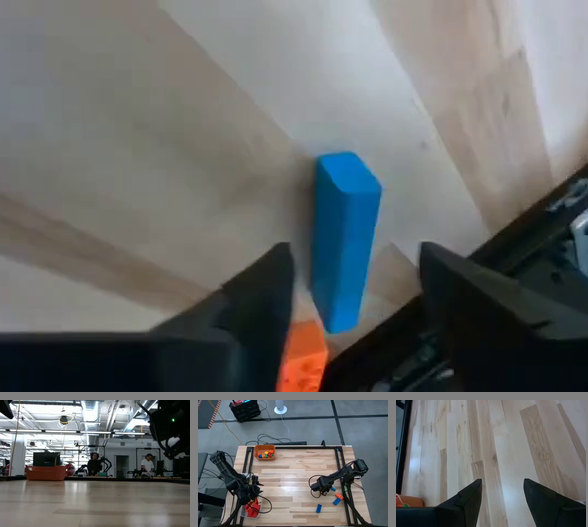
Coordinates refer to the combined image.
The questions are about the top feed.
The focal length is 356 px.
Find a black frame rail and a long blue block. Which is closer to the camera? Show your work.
Black frame rail: pixel (544, 222), depth: about 19.3 cm
Long blue block: pixel (345, 240), depth: about 11.6 cm
Compare the depths: 11.6 < 19.3
Closer: long blue block
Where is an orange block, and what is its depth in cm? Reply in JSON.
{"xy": [300, 365], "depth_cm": 16.9}
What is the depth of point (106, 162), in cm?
10.5
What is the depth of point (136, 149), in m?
0.106
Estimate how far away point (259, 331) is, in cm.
7.1
